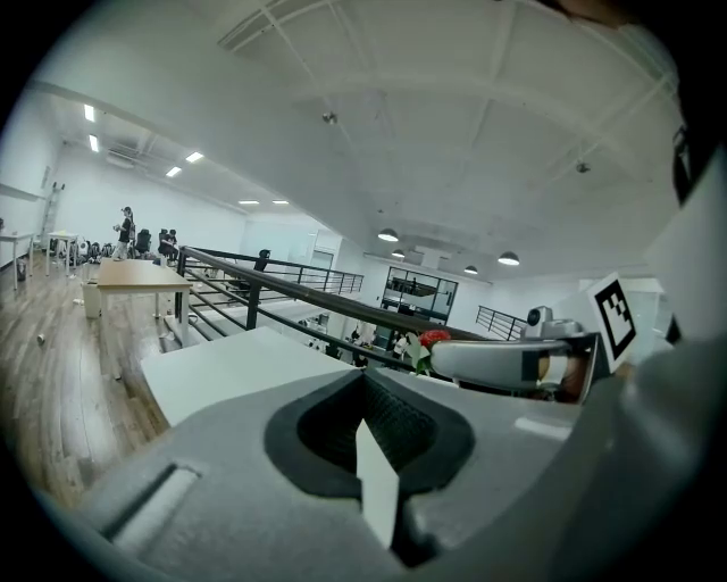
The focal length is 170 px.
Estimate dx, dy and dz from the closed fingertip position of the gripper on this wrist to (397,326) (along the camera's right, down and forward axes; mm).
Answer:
(163, 137, 664)

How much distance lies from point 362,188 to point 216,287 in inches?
183.67

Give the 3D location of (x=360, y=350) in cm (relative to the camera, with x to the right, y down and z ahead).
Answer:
(0.2, 33.6, 85.4)

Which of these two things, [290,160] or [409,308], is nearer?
[290,160]

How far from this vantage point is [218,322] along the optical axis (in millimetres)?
1975

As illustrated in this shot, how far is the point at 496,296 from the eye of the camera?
6576 mm

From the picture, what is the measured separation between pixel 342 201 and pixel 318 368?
476.6 cm

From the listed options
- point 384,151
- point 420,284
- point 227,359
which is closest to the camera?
point 227,359

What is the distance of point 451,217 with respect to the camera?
4.816 m

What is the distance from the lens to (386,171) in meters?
3.668

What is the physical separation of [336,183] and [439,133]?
101.78 inches

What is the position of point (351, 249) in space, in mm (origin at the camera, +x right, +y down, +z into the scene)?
(-359, -1508, 6967)

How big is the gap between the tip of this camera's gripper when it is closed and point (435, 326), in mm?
720

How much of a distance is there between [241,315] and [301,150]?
120.83 inches

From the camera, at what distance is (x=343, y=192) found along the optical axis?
4.379 metres

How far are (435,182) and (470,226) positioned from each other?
2.314m

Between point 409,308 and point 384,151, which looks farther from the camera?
point 409,308

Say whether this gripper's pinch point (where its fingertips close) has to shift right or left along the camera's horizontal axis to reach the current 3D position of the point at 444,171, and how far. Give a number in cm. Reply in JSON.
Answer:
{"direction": "right", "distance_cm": 185.5}

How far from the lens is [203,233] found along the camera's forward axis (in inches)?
192.99

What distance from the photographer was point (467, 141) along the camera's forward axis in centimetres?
219.3

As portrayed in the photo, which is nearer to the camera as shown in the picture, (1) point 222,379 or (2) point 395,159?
(1) point 222,379

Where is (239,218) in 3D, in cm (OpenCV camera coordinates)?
(-521.6, -289.6, 621.4)

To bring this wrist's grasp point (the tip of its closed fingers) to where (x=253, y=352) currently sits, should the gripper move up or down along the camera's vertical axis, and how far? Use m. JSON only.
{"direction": "down", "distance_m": 0.222}

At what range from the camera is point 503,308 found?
5945 mm

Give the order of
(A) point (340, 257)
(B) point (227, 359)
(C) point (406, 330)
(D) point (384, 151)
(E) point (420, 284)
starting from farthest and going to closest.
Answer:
1. (E) point (420, 284)
2. (A) point (340, 257)
3. (D) point (384, 151)
4. (C) point (406, 330)
5. (B) point (227, 359)

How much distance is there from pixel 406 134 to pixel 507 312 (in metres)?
7.175

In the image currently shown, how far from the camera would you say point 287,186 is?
2.745 meters
